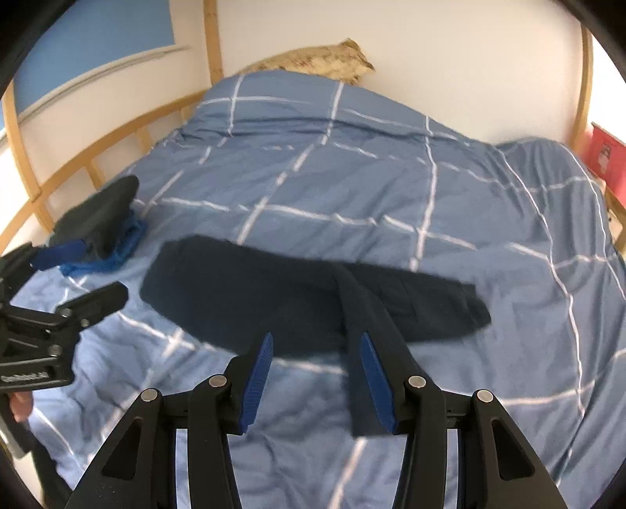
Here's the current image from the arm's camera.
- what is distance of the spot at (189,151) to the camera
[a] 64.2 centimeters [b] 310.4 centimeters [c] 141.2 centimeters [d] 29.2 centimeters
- a
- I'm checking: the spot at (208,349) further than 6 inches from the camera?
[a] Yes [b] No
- a
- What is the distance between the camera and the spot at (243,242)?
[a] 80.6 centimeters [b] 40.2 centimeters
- b
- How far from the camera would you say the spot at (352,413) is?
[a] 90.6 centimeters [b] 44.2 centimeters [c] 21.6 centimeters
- c
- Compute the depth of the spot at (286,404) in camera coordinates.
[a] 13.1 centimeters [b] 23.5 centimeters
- b
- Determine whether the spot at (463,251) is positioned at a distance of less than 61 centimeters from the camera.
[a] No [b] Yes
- b
